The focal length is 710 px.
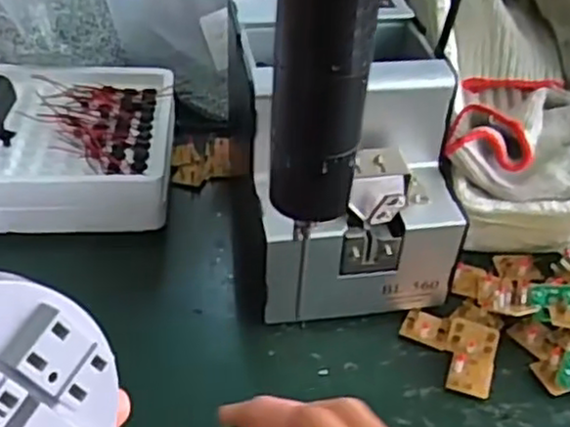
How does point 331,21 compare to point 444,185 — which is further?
point 444,185

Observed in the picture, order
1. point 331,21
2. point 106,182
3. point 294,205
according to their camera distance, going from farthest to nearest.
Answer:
1. point 106,182
2. point 294,205
3. point 331,21

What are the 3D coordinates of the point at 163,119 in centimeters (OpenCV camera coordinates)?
(-9.3, -7.2, 55.1)

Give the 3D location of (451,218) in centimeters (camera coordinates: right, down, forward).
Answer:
(10.1, 0.3, 43.2)

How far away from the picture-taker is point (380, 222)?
1.391ft

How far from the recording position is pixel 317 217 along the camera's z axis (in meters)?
0.278

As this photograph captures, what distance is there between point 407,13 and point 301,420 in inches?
11.91

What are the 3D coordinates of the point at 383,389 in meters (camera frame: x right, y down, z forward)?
(0.059, 0.105, 0.423)

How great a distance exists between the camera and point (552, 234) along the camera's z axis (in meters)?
0.490

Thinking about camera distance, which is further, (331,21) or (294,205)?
(294,205)

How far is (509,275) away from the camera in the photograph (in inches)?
19.56

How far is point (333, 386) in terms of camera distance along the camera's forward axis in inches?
16.79

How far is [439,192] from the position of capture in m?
0.441

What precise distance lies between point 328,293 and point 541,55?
10.57 inches

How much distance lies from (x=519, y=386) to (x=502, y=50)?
0.257 m

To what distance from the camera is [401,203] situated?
16.60 inches

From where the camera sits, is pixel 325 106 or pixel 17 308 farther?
pixel 325 106

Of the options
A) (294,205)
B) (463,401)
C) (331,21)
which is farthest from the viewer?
(463,401)

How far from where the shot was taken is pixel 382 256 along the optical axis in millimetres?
430

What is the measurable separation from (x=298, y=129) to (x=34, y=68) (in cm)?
38.8

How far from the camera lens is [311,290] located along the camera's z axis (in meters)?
0.439

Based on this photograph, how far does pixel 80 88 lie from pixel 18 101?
49 millimetres

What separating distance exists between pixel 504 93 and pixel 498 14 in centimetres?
6.1
